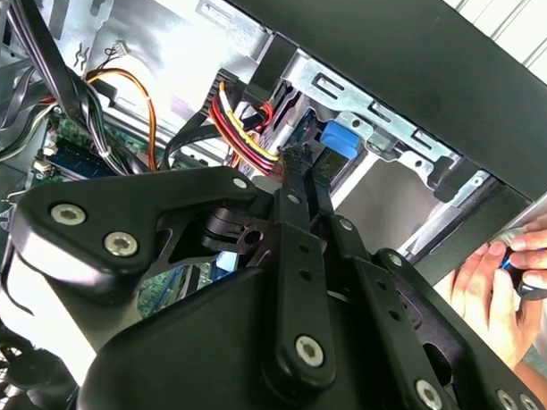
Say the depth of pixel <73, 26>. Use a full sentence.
From the lens, pixel <73, 26> is about 21.7 cm away.
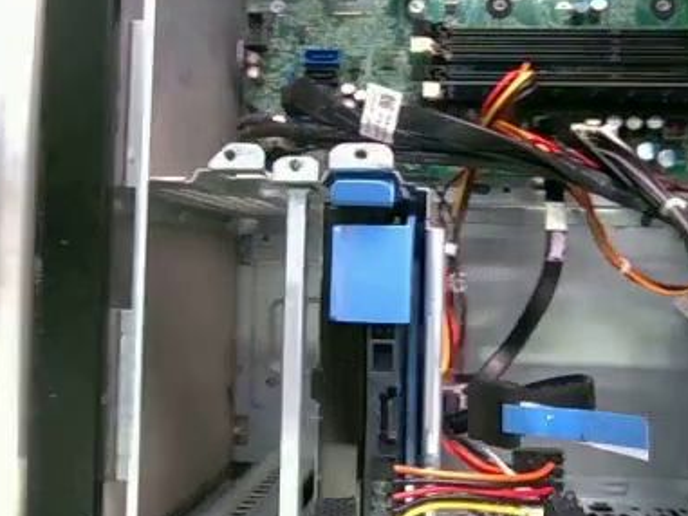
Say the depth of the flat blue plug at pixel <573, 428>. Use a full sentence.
From the lens, the flat blue plug at pixel <573, 428> is about 14.4 cm away.
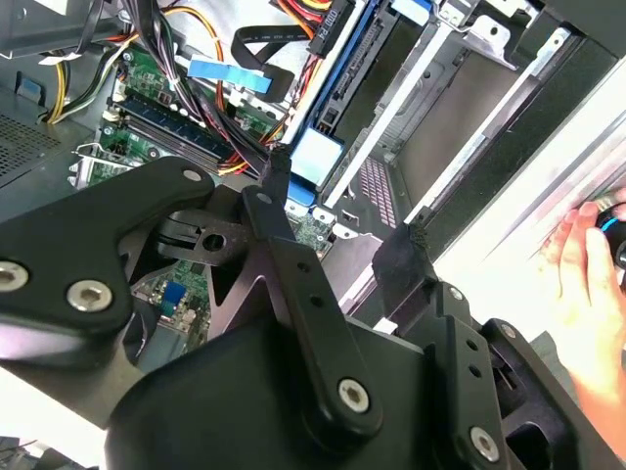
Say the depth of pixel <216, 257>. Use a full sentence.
From the lens, pixel <216, 257> is about 10.3 cm away.
